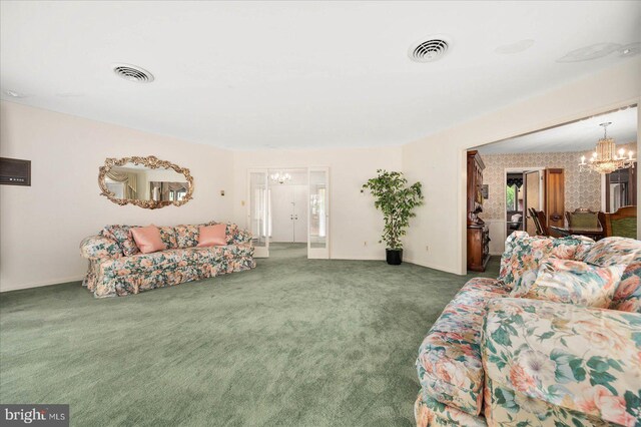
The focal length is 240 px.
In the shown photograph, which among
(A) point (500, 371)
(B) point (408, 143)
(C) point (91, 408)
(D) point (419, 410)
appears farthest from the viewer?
(B) point (408, 143)

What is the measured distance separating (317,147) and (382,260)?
291 cm

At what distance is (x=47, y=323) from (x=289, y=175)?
6591mm

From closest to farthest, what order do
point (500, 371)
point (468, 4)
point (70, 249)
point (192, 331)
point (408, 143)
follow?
point (500, 371) < point (468, 4) < point (192, 331) < point (70, 249) < point (408, 143)

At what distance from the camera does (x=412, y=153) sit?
16.6 feet

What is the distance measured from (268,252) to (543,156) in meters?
7.05

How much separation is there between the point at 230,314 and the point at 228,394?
119 cm

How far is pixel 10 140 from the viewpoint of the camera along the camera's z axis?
329 centimetres

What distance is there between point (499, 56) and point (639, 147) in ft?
5.03

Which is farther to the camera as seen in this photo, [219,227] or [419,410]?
[219,227]

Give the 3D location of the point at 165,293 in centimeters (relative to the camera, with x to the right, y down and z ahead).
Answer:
(-208, 107, 327)

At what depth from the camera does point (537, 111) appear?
2.96m

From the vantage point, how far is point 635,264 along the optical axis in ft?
3.24

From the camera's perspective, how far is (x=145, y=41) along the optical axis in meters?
2.03

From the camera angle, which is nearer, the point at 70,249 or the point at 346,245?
the point at 70,249

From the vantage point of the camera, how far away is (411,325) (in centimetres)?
231

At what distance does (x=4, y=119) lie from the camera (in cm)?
324

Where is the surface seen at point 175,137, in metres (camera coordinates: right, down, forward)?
(-2.85, -1.49, 4.80)

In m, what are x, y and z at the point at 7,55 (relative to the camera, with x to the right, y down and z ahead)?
(-2.89, -1.46, 2.25)

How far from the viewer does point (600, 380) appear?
63cm

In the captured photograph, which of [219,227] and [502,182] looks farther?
[502,182]

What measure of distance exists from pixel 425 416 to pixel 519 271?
4.67 ft

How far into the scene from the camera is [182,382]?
1570 millimetres
